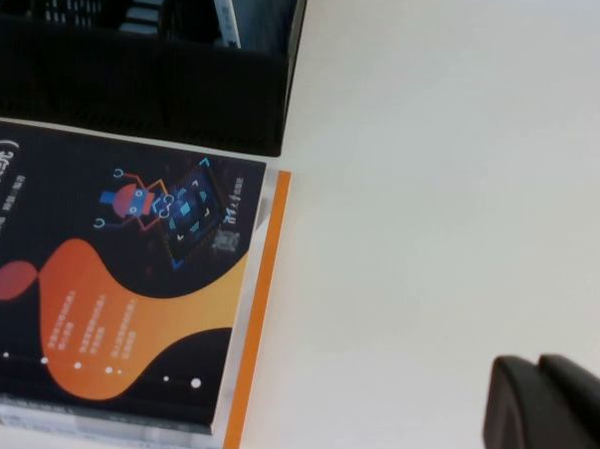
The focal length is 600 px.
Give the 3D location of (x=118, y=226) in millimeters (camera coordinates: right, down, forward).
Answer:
(-97, 1, 324)

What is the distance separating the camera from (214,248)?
12.66 inches

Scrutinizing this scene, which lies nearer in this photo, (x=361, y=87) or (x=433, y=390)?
(x=433, y=390)

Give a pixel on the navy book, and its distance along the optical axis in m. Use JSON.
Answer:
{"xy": [127, 284], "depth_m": 0.306}

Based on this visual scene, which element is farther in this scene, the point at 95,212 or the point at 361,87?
the point at 361,87

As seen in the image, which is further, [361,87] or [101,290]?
[361,87]

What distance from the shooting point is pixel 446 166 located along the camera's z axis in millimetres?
424

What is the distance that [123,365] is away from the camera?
28.3 centimetres

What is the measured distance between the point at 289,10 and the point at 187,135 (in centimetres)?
15.3

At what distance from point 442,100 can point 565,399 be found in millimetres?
388

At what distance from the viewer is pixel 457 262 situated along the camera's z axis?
380 millimetres

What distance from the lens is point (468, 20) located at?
51.5 cm

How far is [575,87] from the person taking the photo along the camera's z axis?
481 millimetres

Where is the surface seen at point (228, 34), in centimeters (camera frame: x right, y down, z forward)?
(-4.6, -12.1, 38.8)

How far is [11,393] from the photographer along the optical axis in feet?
0.898

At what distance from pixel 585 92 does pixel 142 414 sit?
40.5 cm

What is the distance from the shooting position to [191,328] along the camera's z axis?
296 millimetres

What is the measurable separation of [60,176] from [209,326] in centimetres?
12.6
